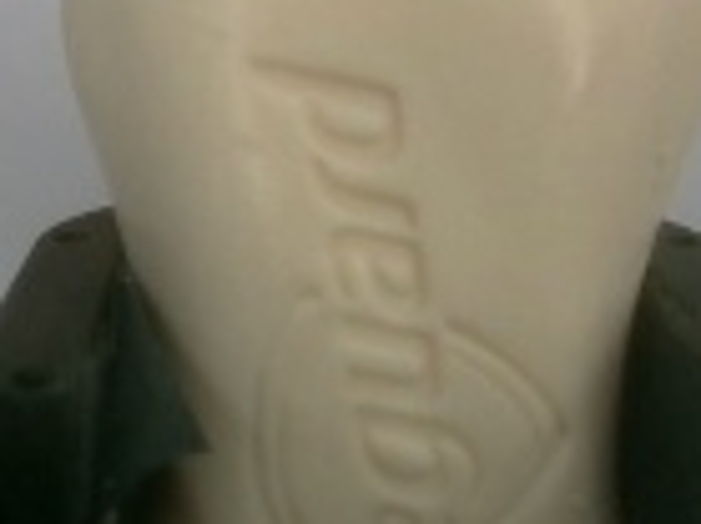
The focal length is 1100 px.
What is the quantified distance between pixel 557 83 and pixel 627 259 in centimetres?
1.6

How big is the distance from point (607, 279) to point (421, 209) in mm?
16

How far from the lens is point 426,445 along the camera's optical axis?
82 millimetres

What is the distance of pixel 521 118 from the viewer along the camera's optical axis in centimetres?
7.9

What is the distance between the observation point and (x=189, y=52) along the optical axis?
78 millimetres

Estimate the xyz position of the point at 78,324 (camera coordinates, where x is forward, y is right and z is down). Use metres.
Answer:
(0.079, -0.020, 0.005)

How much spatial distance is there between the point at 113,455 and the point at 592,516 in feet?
0.123

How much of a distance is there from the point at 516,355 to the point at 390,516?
0.050ft

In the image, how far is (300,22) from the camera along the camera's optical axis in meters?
0.078

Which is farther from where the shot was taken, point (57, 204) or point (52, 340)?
point (57, 204)

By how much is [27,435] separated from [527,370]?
3.6 centimetres

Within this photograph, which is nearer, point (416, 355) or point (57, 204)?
point (416, 355)

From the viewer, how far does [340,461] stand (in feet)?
0.269

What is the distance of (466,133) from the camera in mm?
79

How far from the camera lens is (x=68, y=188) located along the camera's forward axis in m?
0.169

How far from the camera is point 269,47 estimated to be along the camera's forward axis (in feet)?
0.256

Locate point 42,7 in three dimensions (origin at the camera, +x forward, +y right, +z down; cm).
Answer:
(17.0, -4.9, -4.1)

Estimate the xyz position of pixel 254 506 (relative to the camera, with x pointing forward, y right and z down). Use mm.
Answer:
(83, -7, 18)

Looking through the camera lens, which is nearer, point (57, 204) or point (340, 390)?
point (340, 390)

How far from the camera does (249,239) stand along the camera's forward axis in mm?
80

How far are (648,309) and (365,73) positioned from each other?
30 millimetres
